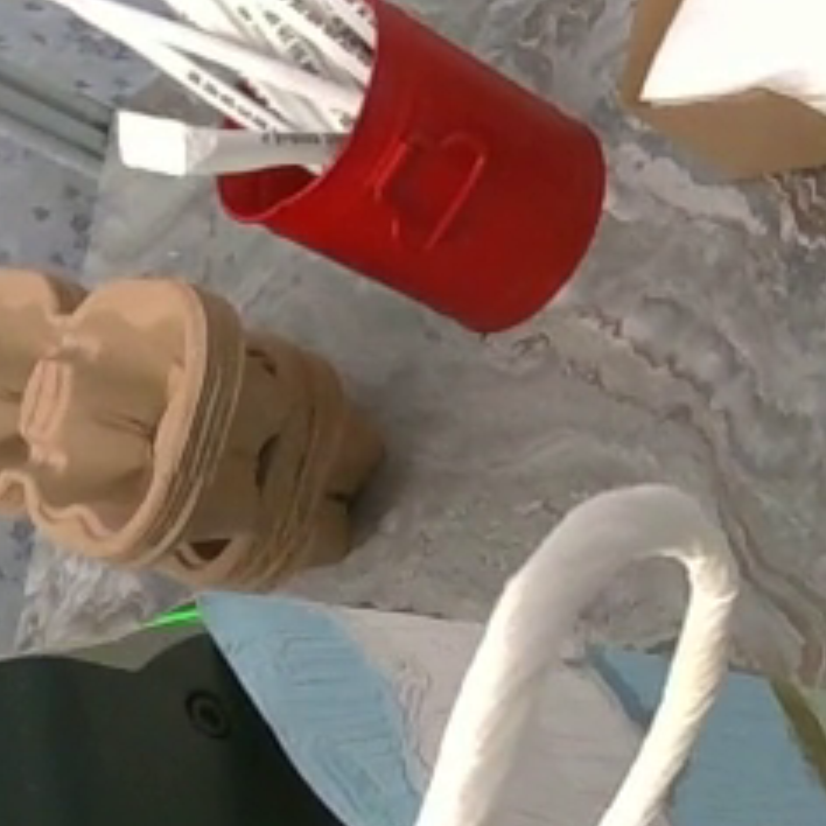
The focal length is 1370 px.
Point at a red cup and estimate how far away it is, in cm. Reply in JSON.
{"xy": [460, 194], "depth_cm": 48.1}
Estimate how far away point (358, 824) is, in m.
0.155
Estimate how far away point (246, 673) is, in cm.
15.9
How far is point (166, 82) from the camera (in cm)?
87.7
